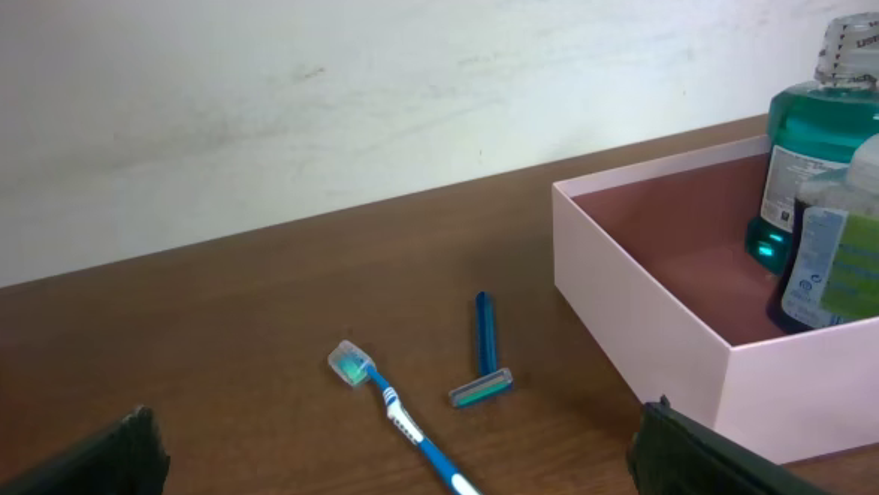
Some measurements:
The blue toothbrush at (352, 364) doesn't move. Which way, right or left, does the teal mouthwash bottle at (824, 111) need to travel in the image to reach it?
left

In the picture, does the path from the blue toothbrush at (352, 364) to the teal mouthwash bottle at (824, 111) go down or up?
up

